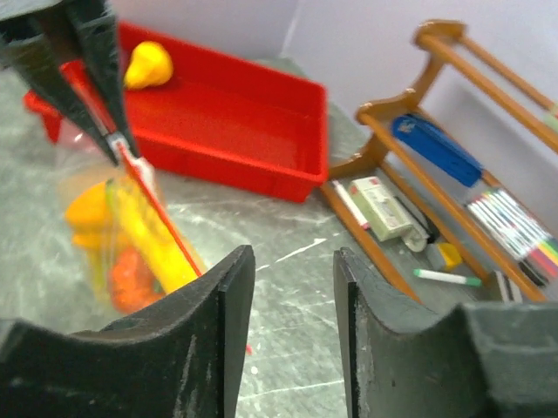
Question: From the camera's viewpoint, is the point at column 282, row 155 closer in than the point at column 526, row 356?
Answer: No

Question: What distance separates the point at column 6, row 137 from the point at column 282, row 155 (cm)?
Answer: 42.5

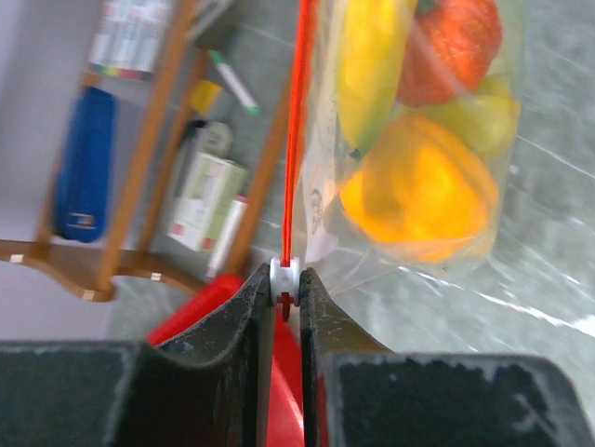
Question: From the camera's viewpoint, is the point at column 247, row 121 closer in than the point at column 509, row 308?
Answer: No

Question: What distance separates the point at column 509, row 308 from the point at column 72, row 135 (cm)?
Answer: 44.3

